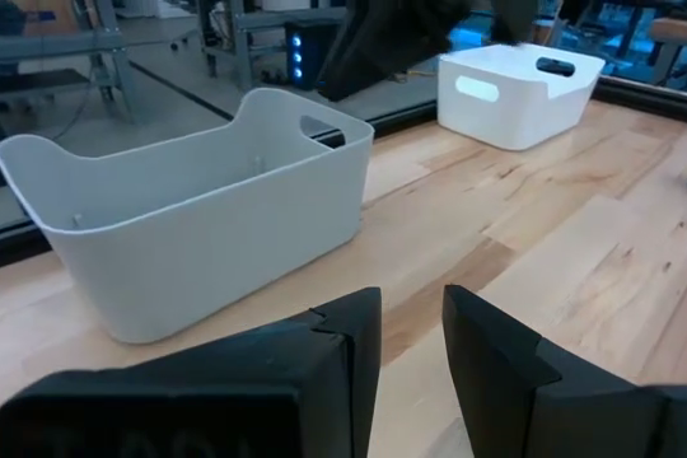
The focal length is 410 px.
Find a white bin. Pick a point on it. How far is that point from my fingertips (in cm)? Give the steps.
Where the fingertips would meet: pixel (411, 305), depth ≈ 11.0 cm
White bin: pixel (181, 220), depth ≈ 19.5 cm
Ahead = object depth − fingertip depth = 19.5 − 11.0 = 8.5 cm
Right of the fingertips ≈ -10.1 cm
Down from the fingertips ≈ -2.5 cm
Straight-line distance = √(ahead² + right² + down²) = √(8.5² + (-10.1)² + (-2.5)²) = 13.4 cm
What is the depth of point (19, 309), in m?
0.24
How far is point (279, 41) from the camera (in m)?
3.33
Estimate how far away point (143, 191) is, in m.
0.31
